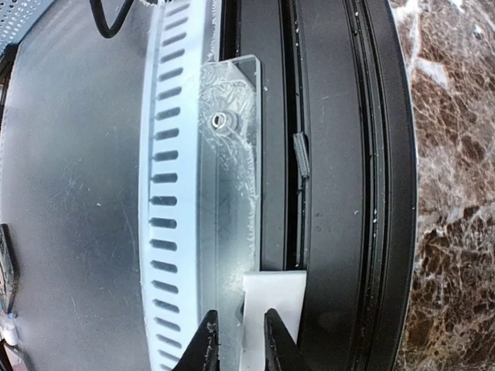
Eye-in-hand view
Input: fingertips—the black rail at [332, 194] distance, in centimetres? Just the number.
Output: 5.9
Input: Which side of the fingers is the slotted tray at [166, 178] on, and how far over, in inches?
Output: left by 1.4
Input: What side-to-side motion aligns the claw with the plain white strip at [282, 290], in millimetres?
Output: right by 16
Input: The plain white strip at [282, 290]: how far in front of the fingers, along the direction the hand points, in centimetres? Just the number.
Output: 0.8
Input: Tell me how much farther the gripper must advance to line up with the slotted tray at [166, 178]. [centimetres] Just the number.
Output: 5.1
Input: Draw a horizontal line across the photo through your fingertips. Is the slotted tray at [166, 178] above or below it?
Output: above
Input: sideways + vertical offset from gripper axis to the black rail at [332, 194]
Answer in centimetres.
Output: right by 3.3, up by 4.5
